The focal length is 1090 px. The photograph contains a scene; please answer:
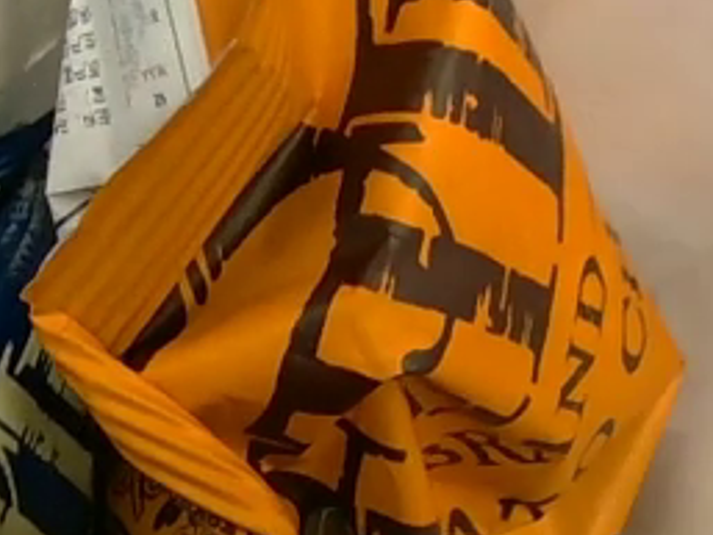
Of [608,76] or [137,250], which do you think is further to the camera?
[608,76]

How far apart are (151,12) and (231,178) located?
0.021 meters

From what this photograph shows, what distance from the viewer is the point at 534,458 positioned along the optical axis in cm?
15.7

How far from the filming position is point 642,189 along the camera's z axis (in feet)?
0.667

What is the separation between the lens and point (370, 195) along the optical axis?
12.6cm

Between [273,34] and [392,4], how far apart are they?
0.015m

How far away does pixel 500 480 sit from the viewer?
162mm

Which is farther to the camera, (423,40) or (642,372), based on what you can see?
(642,372)

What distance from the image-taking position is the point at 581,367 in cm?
15.5

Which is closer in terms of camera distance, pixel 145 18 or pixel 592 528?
pixel 145 18

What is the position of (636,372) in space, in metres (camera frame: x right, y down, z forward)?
(0.044, 0.017, 0.172)

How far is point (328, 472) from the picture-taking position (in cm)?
13.1

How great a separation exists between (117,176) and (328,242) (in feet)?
0.081

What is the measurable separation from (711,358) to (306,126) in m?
0.101

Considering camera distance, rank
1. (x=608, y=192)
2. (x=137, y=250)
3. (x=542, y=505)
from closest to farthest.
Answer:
(x=137, y=250) → (x=542, y=505) → (x=608, y=192)

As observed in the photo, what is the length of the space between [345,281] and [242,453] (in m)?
0.024

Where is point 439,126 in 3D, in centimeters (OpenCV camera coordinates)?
(1.0, -1.6, 12.8)

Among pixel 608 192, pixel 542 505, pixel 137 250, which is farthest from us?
pixel 608 192

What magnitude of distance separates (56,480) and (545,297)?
8.6cm

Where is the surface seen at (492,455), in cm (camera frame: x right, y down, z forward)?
(1.9, 2.7, 15.3)

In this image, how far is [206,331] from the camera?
124mm

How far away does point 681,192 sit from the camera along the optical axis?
7.81 inches

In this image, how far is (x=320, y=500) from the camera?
0.437 feet
